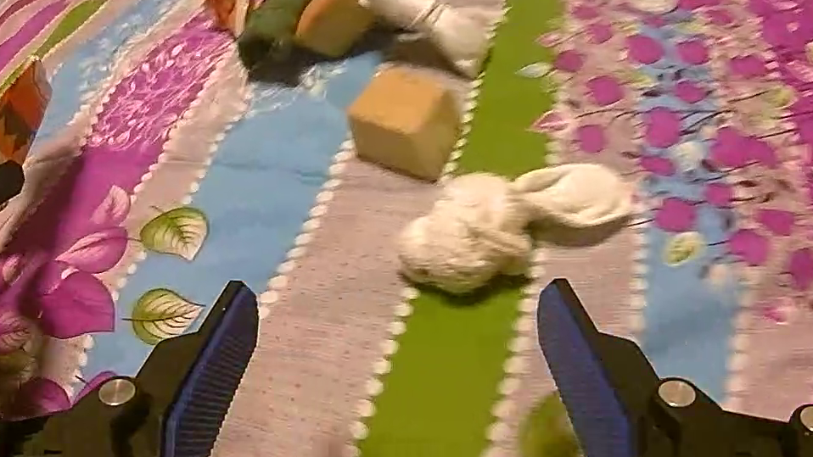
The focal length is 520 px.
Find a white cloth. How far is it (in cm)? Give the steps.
Position in the image: (473, 235)
Opposite edges: (497, 176), (528, 264)
Span in the image = √((528 - 497)² + (264 - 176)²) = 93 px
Real span ≈ 3.6 cm
Depth = focal length · real span / span in the image = 520 · 3.6 / 93 = 20.1 cm
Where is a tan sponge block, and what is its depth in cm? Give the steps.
Position in the image: (403, 120)
Opposite edges: (353, 103), (457, 138)
Span in the image = √((457 - 353)² + (138 - 103)²) = 110 px
Real span ≈ 5.3 cm
Depth = focal length · real span / span in the image = 520 · 5.3 / 110 = 25.1 cm
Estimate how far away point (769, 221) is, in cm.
19.0
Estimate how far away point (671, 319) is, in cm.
17.2
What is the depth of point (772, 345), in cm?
15.5
